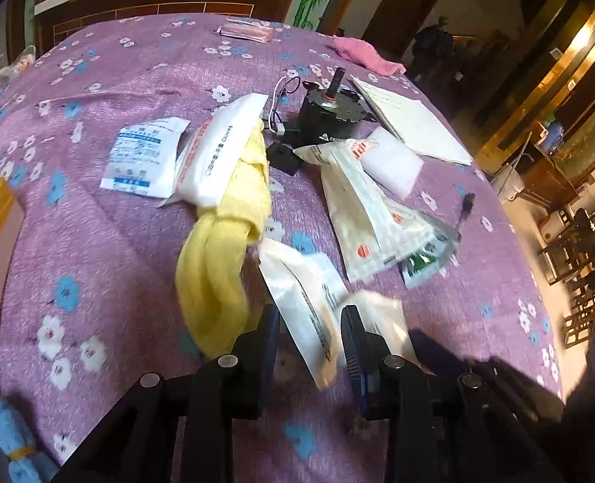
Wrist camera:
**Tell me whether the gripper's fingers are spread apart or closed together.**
The gripper's fingers are spread apart.

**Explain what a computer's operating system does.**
It manages the computer's hardware and lets other programs run on it.

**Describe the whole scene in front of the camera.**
A table covered with a purple floral cloth holds a loose pile of white packets, a yellow cloth, a round black device with a shaft and some white paper. Dark gripper fingers reach in from the bottom, near a white packet. Dark wooden furniture and a tiled floor are visible in the background on the right.

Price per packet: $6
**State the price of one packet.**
$6 per packet

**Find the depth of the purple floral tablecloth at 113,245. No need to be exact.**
14 cm.

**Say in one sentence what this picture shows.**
A black gripper reaches over a cluttered table with white packets, a yellow cloth and a black round device on a flowery purple cover.

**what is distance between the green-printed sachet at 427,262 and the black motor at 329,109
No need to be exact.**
15 cm.

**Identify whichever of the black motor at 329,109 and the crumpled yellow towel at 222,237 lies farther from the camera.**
The black motor.

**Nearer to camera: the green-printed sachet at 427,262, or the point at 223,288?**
The point at 223,288.

